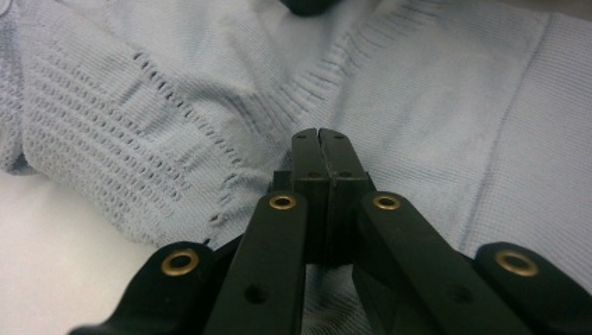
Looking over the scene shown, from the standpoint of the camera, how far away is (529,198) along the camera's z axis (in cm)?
10.2

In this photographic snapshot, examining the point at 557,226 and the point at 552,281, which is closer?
the point at 552,281

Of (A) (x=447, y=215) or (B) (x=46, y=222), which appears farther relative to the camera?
(B) (x=46, y=222)

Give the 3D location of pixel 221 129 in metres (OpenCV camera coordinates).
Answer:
(-0.024, -0.013, 0.099)

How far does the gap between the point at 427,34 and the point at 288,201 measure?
115 millimetres

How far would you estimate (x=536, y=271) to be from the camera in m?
0.056

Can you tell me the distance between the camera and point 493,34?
0.456ft

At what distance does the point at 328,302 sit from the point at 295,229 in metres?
0.036

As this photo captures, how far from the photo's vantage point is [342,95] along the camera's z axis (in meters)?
0.128

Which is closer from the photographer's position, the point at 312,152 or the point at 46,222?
the point at 312,152

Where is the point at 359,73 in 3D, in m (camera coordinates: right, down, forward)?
(0.028, -0.041, 0.132)

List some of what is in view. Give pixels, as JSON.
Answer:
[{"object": "ribbed band", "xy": [335, 66]}]

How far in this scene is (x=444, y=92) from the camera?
12.7 centimetres

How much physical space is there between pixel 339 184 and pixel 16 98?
0.381ft

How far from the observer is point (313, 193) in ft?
0.264

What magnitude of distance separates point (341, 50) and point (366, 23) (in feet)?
0.066

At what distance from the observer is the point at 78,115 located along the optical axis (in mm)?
97

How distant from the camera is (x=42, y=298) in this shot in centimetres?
10.9
